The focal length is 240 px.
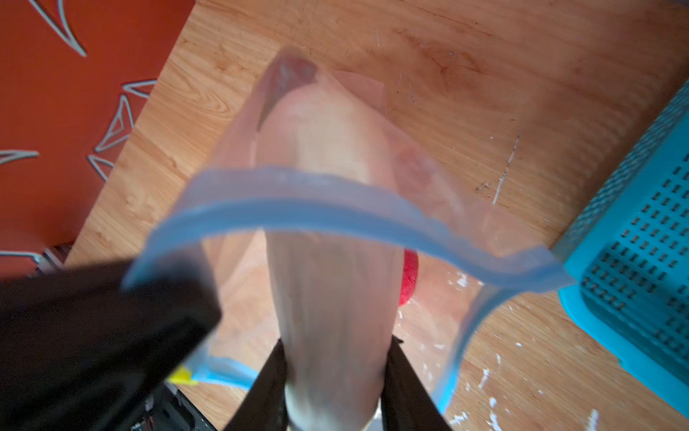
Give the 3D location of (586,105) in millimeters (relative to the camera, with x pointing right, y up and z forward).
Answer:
(284, 108, 273)

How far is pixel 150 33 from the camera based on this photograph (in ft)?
1.41

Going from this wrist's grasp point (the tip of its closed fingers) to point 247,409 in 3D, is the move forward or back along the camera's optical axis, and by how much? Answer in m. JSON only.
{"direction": "back", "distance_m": 0.033}

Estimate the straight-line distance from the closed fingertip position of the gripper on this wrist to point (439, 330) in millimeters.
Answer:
246

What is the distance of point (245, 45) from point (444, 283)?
439mm

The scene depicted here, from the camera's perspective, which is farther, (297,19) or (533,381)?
(297,19)

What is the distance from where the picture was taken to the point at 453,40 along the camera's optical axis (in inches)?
12.33

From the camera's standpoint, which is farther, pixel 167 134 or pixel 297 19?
pixel 167 134

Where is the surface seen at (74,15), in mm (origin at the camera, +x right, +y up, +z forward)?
(-376, 258, 346)

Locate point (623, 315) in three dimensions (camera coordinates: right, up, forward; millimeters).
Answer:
(295, -103, 248)

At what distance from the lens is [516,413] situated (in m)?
0.26

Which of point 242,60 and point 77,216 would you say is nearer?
point 242,60

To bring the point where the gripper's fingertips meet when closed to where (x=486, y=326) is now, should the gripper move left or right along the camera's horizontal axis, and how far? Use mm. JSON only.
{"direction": "right", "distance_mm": 174}

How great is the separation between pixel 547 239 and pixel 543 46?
0.703 feet

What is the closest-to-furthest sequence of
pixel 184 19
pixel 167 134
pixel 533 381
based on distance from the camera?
pixel 533 381
pixel 167 134
pixel 184 19

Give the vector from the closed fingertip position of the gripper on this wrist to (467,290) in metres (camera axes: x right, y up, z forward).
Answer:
(0.156, -0.040, 0.191)

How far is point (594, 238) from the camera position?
0.17m

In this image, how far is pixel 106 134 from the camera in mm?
446

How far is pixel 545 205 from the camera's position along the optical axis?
274mm

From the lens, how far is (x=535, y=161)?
0.919 ft

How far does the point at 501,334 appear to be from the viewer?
0.896 feet

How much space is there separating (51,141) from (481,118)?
64.6cm

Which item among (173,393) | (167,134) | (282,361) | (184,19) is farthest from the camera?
(184,19)

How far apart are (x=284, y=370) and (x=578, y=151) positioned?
36.4cm

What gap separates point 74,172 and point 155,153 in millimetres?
166

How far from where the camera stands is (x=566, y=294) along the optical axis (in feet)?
0.58

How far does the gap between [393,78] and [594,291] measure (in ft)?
1.06
